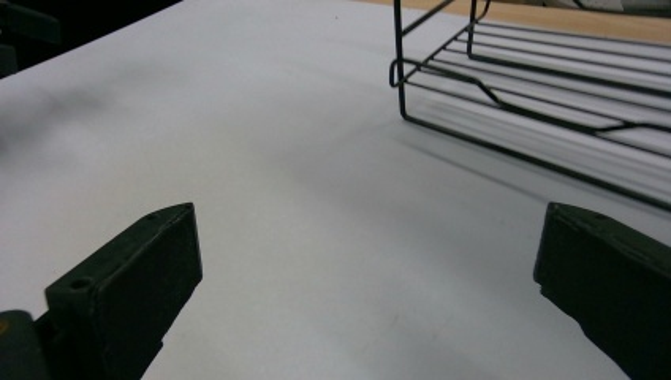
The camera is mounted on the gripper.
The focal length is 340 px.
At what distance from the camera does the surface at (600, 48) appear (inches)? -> Along the camera's viewing axis, the surface at (600, 48) is 11.5 inches out.
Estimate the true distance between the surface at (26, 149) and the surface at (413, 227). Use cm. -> A straight line from the surface at (26, 149) to the surface at (413, 227) would be 37.2 centimeters long.
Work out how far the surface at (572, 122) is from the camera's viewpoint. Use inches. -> The range from the camera to the surface at (572, 122) is 9.2 inches.
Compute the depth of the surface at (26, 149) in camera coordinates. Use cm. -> In this image, the depth of the surface at (26, 149) is roughly 32.8 centimeters.
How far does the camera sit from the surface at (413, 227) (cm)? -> The camera sees the surface at (413, 227) at a depth of 19.8 centimeters.
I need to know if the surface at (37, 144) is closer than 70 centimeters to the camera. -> Yes.
